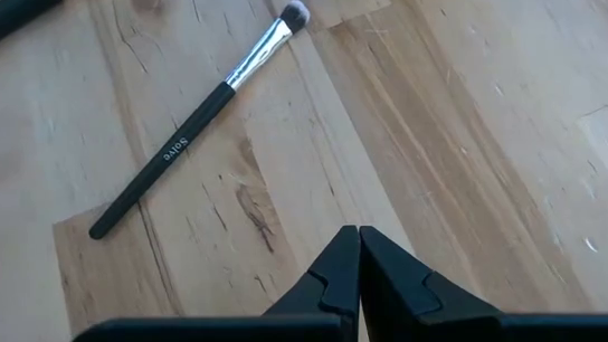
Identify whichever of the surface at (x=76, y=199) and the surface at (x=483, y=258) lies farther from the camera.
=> The surface at (x=76, y=199)
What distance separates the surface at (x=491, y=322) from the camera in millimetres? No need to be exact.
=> 37 millimetres
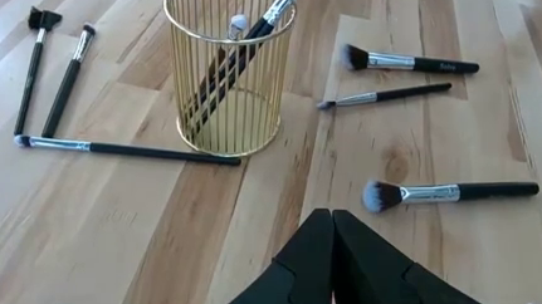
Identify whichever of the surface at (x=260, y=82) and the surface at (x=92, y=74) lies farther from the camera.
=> The surface at (x=92, y=74)
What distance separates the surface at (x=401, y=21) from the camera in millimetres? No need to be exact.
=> 436 millimetres
